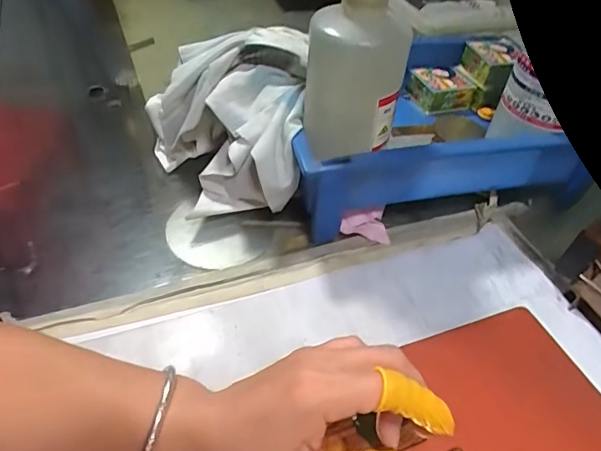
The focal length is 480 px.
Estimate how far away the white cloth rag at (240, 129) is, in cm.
41.9
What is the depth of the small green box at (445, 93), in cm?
51.8
